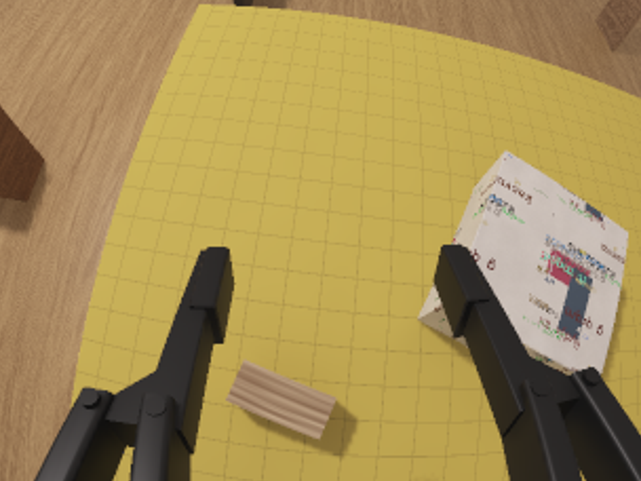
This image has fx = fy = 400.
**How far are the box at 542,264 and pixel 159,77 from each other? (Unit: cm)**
156.1 cm

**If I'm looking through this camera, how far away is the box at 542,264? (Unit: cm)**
24.9 cm

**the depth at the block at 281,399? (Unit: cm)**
23.9 cm

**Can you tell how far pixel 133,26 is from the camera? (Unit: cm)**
151.1 cm

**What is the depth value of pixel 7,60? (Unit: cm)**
140.6 cm

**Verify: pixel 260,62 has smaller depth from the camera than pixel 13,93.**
yes

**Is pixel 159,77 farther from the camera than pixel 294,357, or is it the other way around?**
pixel 159,77

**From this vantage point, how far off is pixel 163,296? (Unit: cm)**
28.2 cm

